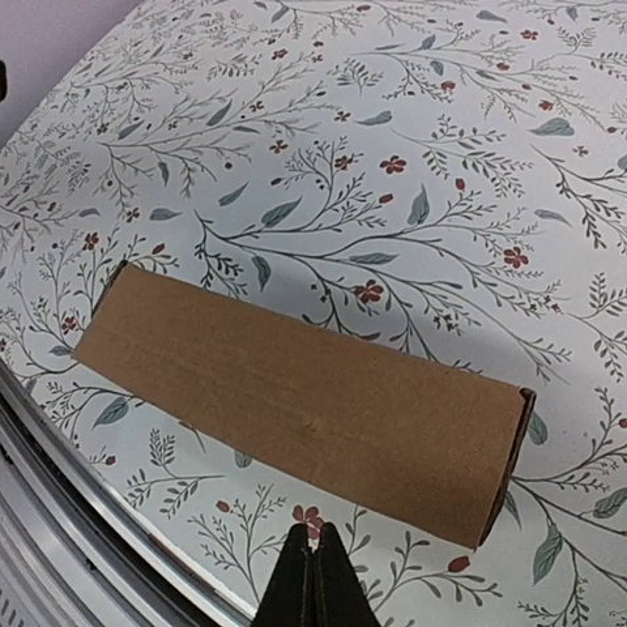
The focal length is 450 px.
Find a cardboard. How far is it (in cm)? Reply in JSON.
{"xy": [413, 438], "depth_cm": 12.9}
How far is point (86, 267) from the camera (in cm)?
34.0
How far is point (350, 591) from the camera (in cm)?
6.5
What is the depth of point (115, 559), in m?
0.234
